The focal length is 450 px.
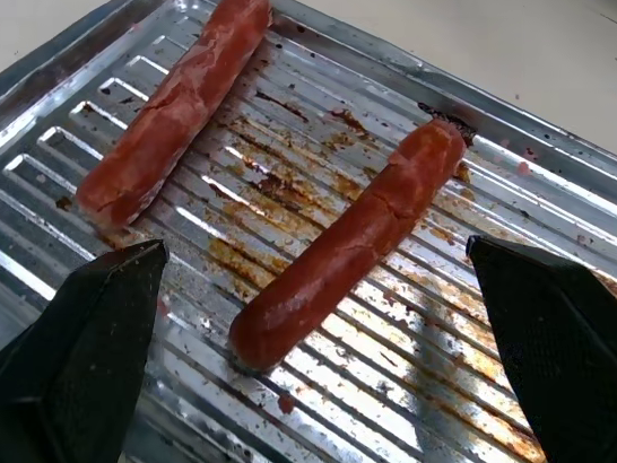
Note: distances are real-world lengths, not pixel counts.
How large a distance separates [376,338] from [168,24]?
5.48 inches

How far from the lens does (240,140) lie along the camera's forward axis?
0.462ft

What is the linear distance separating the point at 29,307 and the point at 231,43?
95 mm

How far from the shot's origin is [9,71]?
13.7 centimetres

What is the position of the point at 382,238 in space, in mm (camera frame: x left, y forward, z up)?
(-19, 117, -2)

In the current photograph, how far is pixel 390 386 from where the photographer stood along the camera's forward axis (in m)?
0.11

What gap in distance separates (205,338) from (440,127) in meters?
0.09

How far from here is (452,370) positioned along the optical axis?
0.368 ft

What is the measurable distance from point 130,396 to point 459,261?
91mm

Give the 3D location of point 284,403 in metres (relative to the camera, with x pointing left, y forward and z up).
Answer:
(0.006, 0.105, -0.040)

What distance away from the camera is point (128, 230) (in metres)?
0.12

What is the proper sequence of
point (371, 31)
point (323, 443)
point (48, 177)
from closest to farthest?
point (323, 443), point (48, 177), point (371, 31)

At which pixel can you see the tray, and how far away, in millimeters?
(45, 57), 141 millimeters

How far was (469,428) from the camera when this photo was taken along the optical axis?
4.18 inches

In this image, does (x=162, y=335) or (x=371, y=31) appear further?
(x=371, y=31)

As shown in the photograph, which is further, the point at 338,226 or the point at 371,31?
the point at 371,31

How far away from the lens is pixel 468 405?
108 millimetres

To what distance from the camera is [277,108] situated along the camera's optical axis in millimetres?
149

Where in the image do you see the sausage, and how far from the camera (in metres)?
[352, 242], 0.114 metres
